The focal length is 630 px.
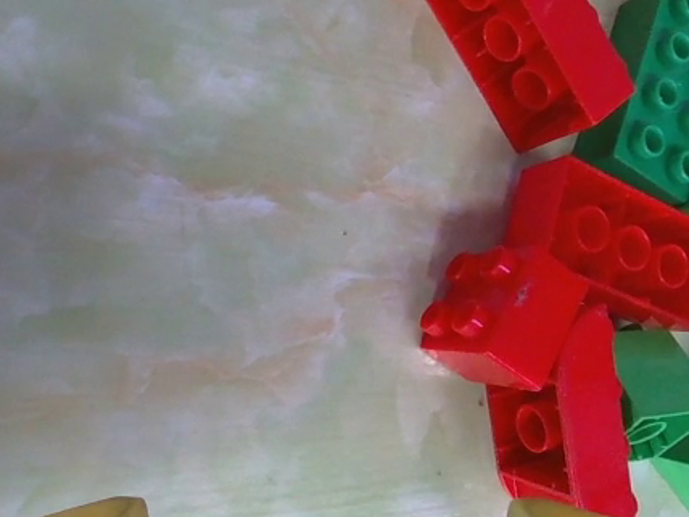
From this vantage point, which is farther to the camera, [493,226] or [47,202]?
[493,226]

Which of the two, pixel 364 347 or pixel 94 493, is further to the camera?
pixel 364 347

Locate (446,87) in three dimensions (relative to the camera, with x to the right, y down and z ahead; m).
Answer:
(0.030, -0.050, 0.190)

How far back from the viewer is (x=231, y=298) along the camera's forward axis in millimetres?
159

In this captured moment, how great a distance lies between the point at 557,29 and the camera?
0.17m

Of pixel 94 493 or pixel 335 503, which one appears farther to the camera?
pixel 335 503

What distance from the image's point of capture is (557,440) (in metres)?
0.17

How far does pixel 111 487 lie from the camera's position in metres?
0.14

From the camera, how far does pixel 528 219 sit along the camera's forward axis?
0.592 feet

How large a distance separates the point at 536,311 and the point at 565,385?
20 millimetres

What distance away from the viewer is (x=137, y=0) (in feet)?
0.51

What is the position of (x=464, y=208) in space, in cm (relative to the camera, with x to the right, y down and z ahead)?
(3.5, -1.4, 18.9)

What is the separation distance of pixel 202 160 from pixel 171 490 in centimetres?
8.2

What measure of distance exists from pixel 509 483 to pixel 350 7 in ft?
0.47

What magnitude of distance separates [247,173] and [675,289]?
0.13 m

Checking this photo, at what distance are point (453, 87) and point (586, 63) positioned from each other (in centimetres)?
3.8

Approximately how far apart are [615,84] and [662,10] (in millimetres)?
47

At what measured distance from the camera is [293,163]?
0.17m

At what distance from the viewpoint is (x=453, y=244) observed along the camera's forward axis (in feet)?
0.61

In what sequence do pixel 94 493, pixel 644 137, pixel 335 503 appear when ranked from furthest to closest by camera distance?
1. pixel 644 137
2. pixel 335 503
3. pixel 94 493

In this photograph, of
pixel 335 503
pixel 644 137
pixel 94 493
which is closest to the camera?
pixel 94 493

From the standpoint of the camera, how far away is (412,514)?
0.571ft

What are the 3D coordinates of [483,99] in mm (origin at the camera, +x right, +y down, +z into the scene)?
(42, -48, 195)
